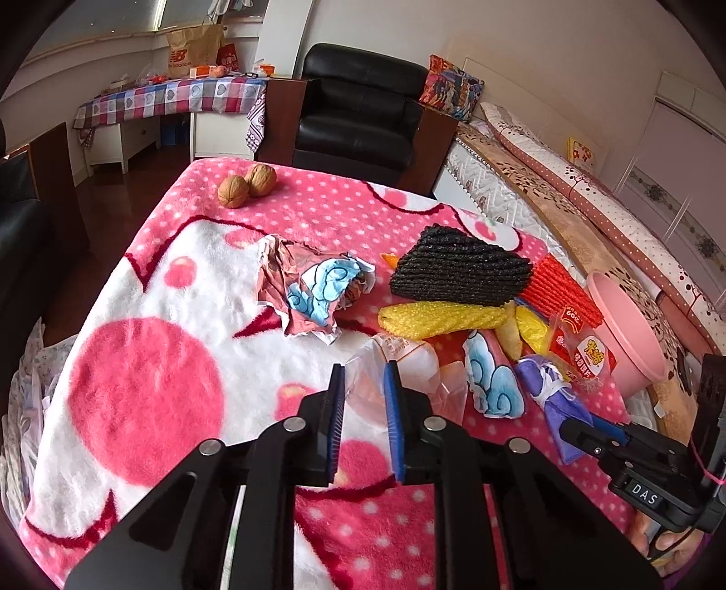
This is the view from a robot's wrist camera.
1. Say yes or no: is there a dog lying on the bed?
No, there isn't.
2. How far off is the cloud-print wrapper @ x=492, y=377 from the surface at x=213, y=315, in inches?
7.6 inches
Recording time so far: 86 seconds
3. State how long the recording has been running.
The recording has been running for 86 seconds.
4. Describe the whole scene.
A black gripper reaches over a surface covered by a pink and white blanket, where wrappers, textured bundles and other small items are laid out. Behind it are a dark armchair, a bed and a table with a checkered cloth.
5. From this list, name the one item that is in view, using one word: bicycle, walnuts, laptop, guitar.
Walnuts
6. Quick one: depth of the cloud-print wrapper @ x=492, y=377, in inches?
6.7 inches
